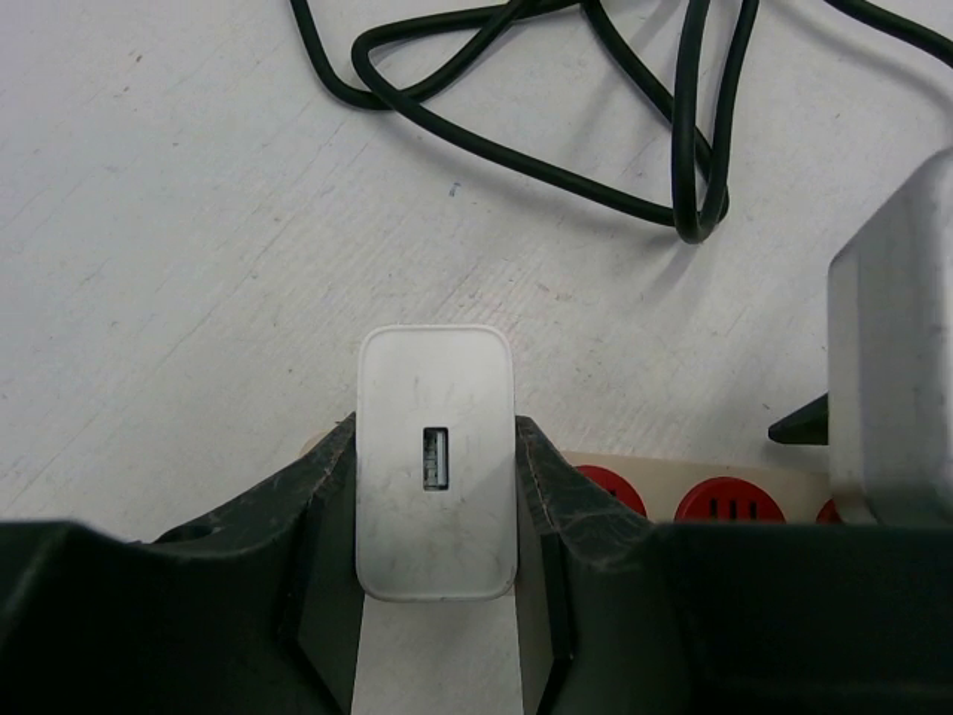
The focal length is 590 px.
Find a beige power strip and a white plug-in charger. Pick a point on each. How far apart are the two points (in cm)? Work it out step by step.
Beige power strip: pixel (676, 490), depth ≈ 18.4 cm
White plug-in charger: pixel (435, 383), depth ≈ 11.9 cm
Offset across the image ≈ 8.1 cm
Depth offset = 18.4 − 11.9 = 6.5 cm
Straight-line distance = √(offset across the image² + depth offset²) = √(8.1² + 6.5²) = 10.4 cm
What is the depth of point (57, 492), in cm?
20.6
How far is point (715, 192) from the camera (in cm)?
22.6
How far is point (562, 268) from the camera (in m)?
0.23
